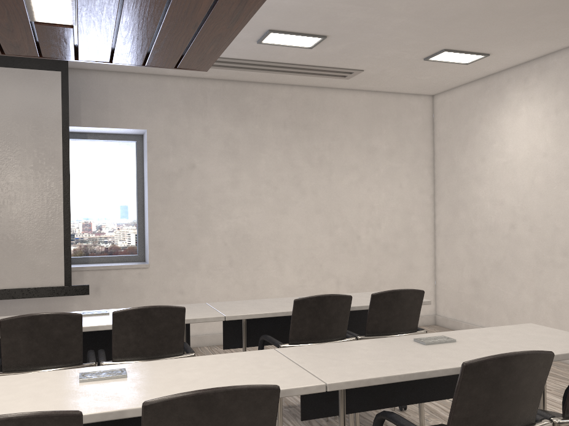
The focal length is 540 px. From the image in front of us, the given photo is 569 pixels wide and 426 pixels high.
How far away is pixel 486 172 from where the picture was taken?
20.0 feet

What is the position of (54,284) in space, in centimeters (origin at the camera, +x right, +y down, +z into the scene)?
(-205, 64, 483)

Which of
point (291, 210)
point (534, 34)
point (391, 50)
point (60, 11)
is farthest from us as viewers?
point (291, 210)

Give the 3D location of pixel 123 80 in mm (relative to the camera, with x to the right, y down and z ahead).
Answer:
(-1678, -1377, 5677)

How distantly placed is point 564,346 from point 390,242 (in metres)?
4.29

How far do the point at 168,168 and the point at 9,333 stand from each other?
338 cm

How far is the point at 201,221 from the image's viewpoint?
234 inches

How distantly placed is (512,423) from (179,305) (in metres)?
2.47

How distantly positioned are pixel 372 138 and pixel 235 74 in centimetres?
190

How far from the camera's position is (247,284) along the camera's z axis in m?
6.11

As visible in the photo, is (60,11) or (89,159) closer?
(60,11)

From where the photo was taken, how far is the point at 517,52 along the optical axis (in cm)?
521

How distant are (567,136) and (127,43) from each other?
157 inches

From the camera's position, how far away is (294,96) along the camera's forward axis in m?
6.34

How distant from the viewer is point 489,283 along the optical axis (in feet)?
19.9

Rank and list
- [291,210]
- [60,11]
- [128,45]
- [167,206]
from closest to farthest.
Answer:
[60,11] → [128,45] → [167,206] → [291,210]

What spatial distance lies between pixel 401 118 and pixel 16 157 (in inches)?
173

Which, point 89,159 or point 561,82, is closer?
point 561,82

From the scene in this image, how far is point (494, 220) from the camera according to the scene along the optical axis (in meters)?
5.98

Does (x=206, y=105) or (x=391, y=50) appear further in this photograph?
(x=206, y=105)

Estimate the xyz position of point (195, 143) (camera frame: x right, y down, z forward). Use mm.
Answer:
(-966, -758, 5933)

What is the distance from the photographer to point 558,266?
517 centimetres

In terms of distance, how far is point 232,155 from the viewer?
607 centimetres
